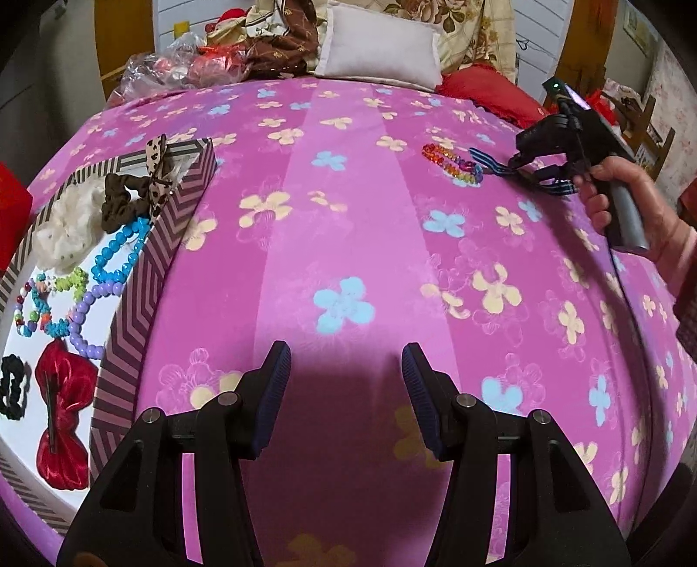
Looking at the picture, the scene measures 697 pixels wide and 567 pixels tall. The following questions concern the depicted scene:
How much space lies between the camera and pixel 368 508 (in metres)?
0.096

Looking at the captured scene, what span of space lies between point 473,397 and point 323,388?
0.078 metres

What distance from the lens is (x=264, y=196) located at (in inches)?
8.37

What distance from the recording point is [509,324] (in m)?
0.162

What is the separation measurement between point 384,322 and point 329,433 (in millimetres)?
71

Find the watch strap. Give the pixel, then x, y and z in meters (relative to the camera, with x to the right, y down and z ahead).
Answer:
[490, 160], at (0.184, -0.157, 0.276)

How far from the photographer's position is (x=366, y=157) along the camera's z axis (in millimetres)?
265

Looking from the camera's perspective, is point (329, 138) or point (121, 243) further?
point (329, 138)

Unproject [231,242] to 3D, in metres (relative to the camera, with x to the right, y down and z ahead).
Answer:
(-0.082, -0.031, 0.181)

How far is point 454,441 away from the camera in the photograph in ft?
0.208

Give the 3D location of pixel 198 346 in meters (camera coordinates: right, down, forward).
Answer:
(-0.084, 0.036, 0.135)

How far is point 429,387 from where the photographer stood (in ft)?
0.281

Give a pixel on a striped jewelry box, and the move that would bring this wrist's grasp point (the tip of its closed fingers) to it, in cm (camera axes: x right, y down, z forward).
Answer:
(131, 323), offset (-11.7, -1.4, -1.9)

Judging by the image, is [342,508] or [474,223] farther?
[474,223]

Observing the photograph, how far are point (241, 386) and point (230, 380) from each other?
50 mm

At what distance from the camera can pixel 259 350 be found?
5.47 inches

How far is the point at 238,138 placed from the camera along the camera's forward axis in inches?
10.91

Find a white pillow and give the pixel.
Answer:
(384, 52)

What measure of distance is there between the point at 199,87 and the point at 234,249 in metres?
0.701

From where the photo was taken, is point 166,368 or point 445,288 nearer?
point 166,368
